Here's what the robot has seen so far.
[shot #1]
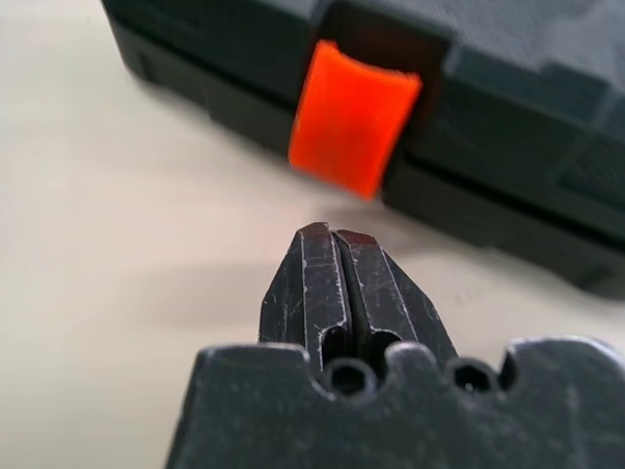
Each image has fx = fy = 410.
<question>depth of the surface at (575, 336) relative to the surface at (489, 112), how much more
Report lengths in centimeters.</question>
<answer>Approx. 2.5 cm.</answer>
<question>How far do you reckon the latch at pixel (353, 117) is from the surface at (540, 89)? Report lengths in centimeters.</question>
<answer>Approx. 4.5 cm.</answer>
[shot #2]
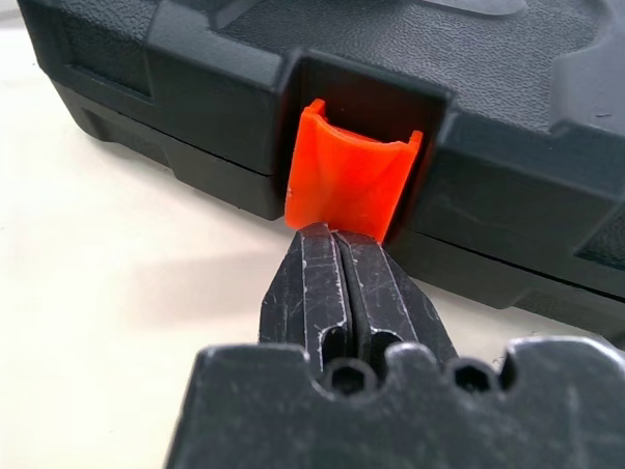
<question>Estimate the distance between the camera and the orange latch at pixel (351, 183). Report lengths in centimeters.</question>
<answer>Approx. 9.2 cm.</answer>
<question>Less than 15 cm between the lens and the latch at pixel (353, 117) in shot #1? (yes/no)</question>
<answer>Yes.</answer>
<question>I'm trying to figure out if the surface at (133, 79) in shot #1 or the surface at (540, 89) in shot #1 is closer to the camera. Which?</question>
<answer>The surface at (540, 89) in shot #1.</answer>
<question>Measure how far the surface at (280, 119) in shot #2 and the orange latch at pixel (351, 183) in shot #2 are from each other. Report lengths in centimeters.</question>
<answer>Approx. 2.2 cm.</answer>
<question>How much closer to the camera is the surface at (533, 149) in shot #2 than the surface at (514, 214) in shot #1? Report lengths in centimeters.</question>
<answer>4.2 cm.</answer>
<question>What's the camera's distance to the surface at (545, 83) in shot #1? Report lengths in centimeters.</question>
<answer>Approx. 9.7 cm.</answer>
